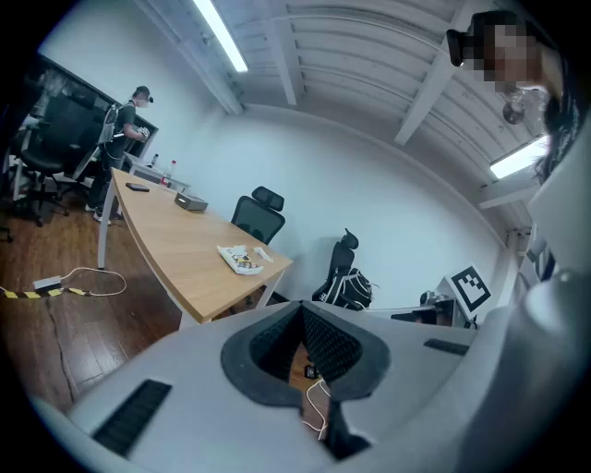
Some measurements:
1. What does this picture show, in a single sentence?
It shows an office-like room with a wooden table, black chairs and two people, seen through a fisheye lens from behind a gripper.
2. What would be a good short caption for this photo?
Gripper's fisheye view of an office
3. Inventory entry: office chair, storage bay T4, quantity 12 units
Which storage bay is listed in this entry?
The listed storage bay is T4.
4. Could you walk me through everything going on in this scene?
A wide, fisheye view shows a room with white walls, a dark wooden floor and a light wood table with a few items on it, with black office chairs nearby. A person in a dark cap stands on the left, and another person with a blurred face is at the upper right. A grey gripper with dark textured pads fills the foreground.
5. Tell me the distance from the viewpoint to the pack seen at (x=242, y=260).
That's 1.5ft.
